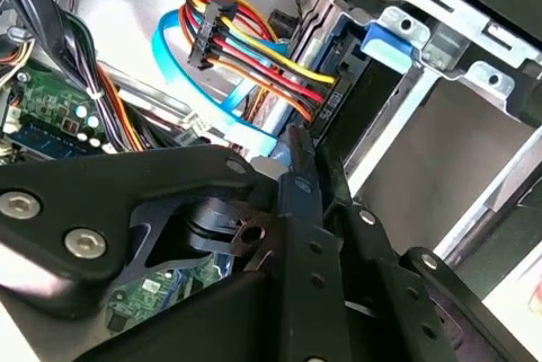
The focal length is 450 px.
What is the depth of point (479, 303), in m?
0.108
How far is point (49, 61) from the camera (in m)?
0.297
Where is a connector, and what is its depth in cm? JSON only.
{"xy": [218, 9], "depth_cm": 14.9}
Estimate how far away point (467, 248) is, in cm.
16.4
